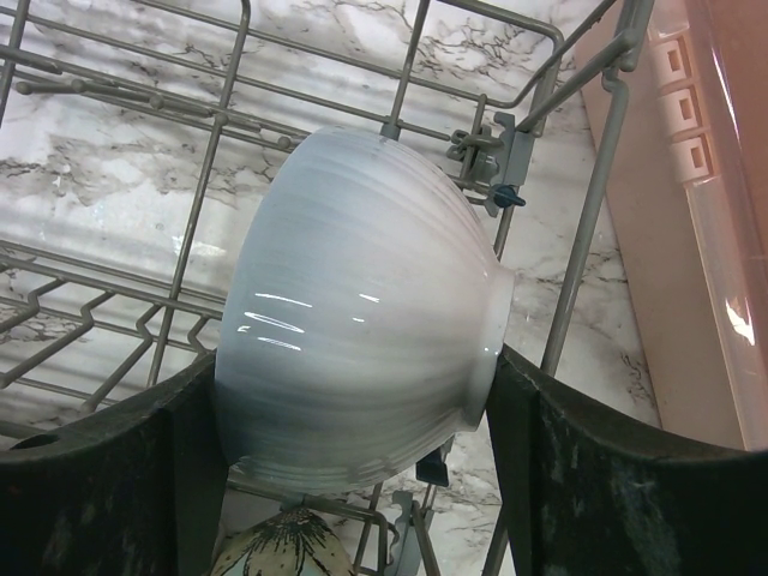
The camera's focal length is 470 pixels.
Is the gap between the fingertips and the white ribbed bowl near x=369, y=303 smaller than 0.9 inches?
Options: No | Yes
No
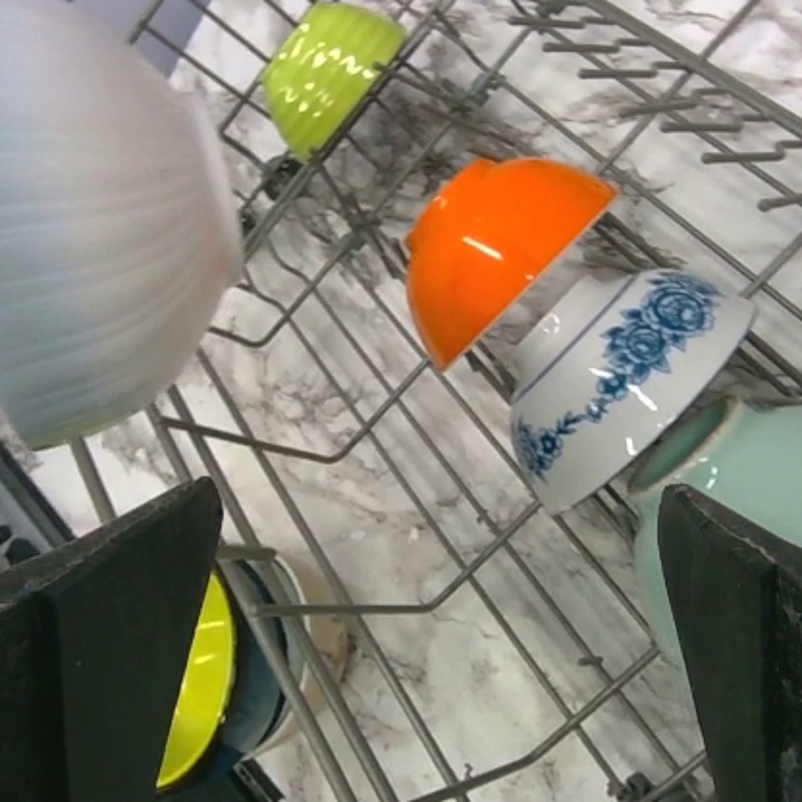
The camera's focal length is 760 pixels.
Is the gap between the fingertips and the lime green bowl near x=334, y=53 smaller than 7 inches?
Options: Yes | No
No
